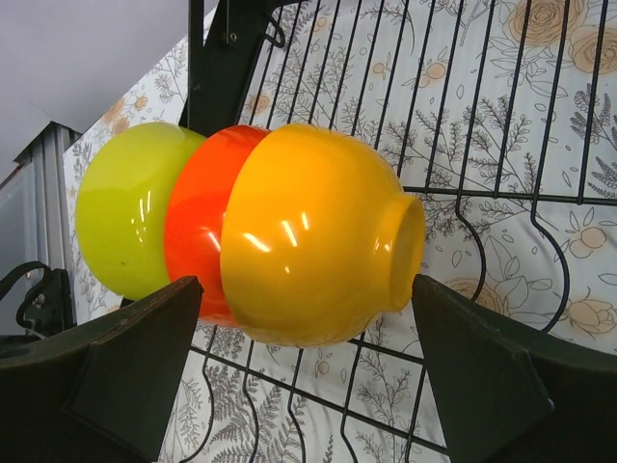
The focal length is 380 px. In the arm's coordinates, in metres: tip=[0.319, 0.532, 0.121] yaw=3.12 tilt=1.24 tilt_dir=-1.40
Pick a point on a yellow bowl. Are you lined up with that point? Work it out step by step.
Yellow bowl: pixel (322, 240)
Going straight down, the gripper lands at: (305, 284)
Offset right in the picture ≈ 0.012 m
Offset up in the picture ≈ 0.013 m
Picture right, in the arm's axes = (cos(yaw), sin(yaw)) = (cos(3.12), sin(3.12)) = (-1.000, 0.022)
Picture up, in the arm's axes = (-sin(yaw), cos(yaw)) = (-0.022, -1.000)
Move = offset right × picture right + offset up × picture up = 0.012 × (-1.000, 0.022) + 0.013 × (-0.022, -1.000) = (-0.012, -0.013) m
New position = tip + move = (0.319, 0.532) + (-0.012, -0.013) = (0.307, 0.519) m
Distance to move = √((-0.012)² + (-0.013)²) = 0.018 m
Lined up (within 0.02 m)? 0.018 < 0.02, so yes
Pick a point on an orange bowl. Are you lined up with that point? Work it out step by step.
Orange bowl: pixel (202, 190)
Going straight down, the gripper lands at: (305, 284)
Offset right in the picture ≈ -0.040 m
Offset up in the picture ≈ 0.040 m
Picture right, in the arm's axes = (cos(yaw), sin(yaw)) = (cos(3.12), sin(3.12)) = (-1.000, 0.022)
Picture up, in the arm's axes = (-sin(yaw), cos(yaw)) = (-0.022, -1.000)
Move = offset right × picture right + offset up × picture up = -0.040 × (-1.000, 0.022) + 0.040 × (-0.022, -1.000) = (0.039, -0.041) m
New position = tip + move = (0.319, 0.532) + (0.039, -0.041) = (0.358, 0.491) m
Distance to move = √(0.039² + (-0.041)²) = 0.057 m
Lined up (within 0.02 m)? 0.057 ≥ 0.02, so no
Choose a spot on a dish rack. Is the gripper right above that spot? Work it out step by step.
Dish rack: pixel (309, 86)
Going straight down, the gripper lands at: (305, 284)
Offset right in the picture ≈ -0.046 m
Offset up in the picture ≈ 0.176 m
Picture right, in the arm's axes = (cos(yaw), sin(yaw)) = (cos(3.12), sin(3.12)) = (-1.000, 0.022)
Picture up, in the arm's axes = (-sin(yaw), cos(yaw)) = (-0.022, -1.000)
Move = offset right × picture right + offset up × picture up = -0.046 × (-1.000, 0.022) + 0.176 × (-0.022, -1.000) = (0.042, -0.177) m
New position = tip + move = (0.319, 0.532) + (0.042, -0.177) = (0.361, 0.355) m
Distance to move = √(0.042² + (-0.177)²) = 0.182 m
Lined up (within 0.02 m)? 0.182 ≥ 0.02, so no
